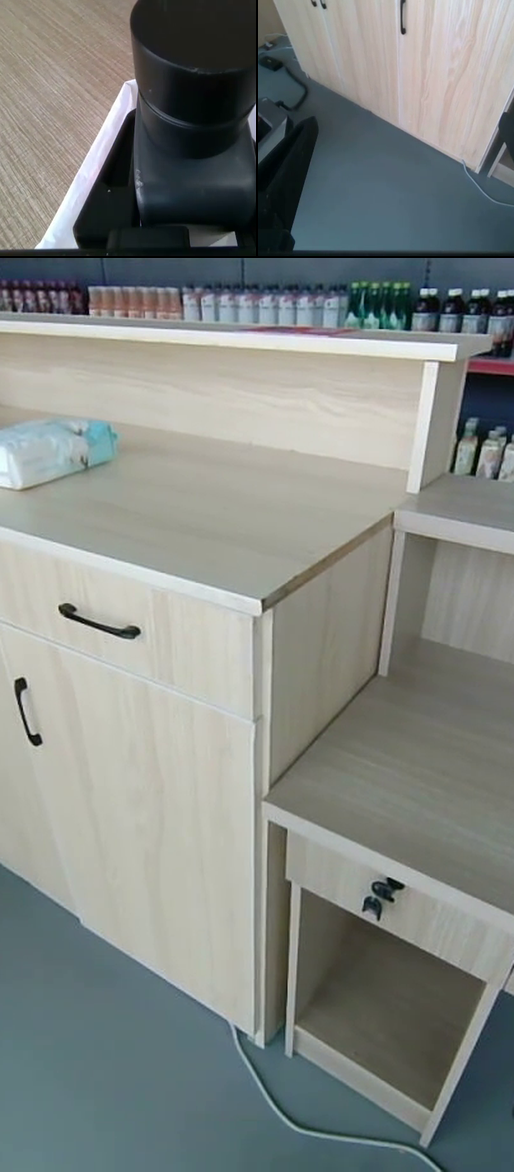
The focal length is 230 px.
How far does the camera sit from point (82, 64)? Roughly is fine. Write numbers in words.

twenty-four centimetres

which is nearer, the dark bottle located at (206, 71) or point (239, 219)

the dark bottle located at (206, 71)

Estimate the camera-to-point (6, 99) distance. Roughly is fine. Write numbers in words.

twenty-three centimetres

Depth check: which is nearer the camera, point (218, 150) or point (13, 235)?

point (218, 150)

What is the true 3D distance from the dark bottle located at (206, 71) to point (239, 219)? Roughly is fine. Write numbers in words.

five centimetres

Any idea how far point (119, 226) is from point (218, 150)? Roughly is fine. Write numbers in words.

four centimetres

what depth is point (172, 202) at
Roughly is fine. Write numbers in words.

seven centimetres

